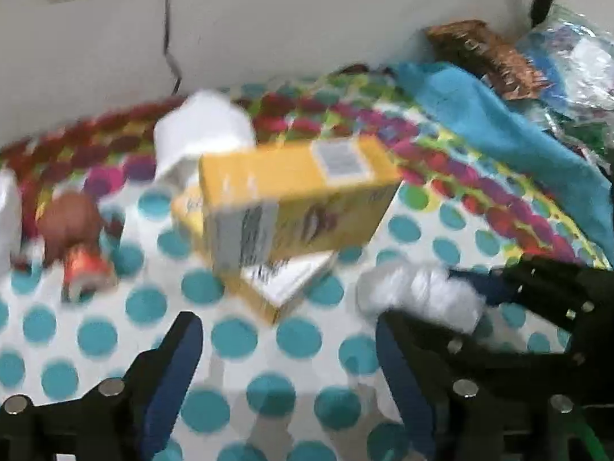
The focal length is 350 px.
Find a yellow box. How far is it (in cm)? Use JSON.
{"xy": [282, 202], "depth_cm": 13.3}
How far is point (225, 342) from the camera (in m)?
0.173
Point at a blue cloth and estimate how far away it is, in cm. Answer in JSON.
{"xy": [453, 96], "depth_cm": 30.5}
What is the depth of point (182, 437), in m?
0.141
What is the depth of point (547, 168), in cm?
27.2
